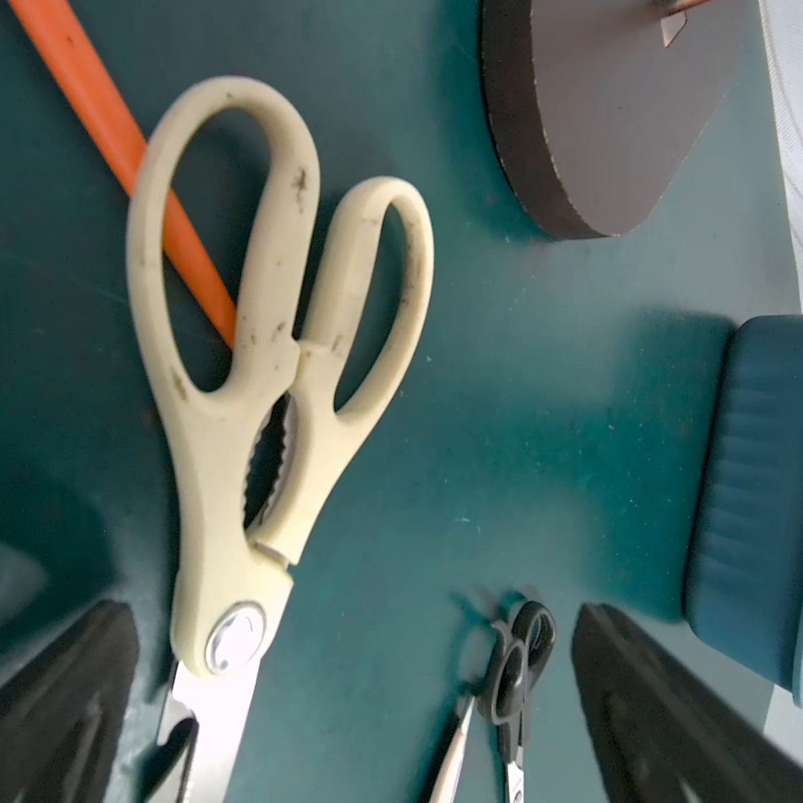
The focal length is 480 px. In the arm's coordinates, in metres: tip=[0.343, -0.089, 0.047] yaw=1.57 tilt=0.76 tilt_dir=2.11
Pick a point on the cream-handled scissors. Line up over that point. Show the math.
Cream-handled scissors: pixel (231, 578)
Spot straight below the gripper: (288, 577)
Error right in the picture ≈ -0.014 m
Error up in the picture ≈ 0.005 m
Picture right, in the arm's axes = (cos(yaw), sin(yaw)) = (cos(1.57), sin(1.57)) = (0.001, 1.000)
Picture up, in the arm's axes = (-sin(yaw), cos(yaw)) = (-1.000, 0.001)
Move = error right * picture right + error up * picture up = -0.014 * (0.001, 1.000) + 0.005 * (-1.000, 0.001) = (-0.005, -0.014) m
New position = tip + move = (0.343, -0.089) + (-0.005, -0.014) = (0.338, -0.103) m
Length of the move = sqrt((-0.005)^2 + (-0.014)^2) = 0.015 m
Lined up before the move (within 0.02 m)? 0.015 < 0.02, so yes
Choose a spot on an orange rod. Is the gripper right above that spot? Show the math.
Orange rod: pixel (101, 101)
Spot straight below the gripper: (288, 577)
Error right in the picture ≈ -0.034 m
Error up in the picture ≈ 0.095 m
Picture right, in the arm's axes = (cos(yaw), sin(yaw)) = (cos(1.57), sin(1.57)) = (0.001, 1.000)
Picture up, in the arm's axes = (-sin(yaw), cos(yaw)) = (-1.000, 0.001)
Move = error right * picture right + error up * picture up = -0.034 * (0.001, 1.000) + 0.095 * (-1.000, 0.001) = (-0.095, -0.034) m
New position = tip + move = (0.343, -0.089) + (-0.095, -0.034) = (0.248, -0.123) m
Length of the move = sqrt((-0.095)^2 + (-0.034)^2) = 0.101 m
Lined up (within 0.02 m)? 0.101 >= 0.02, so no
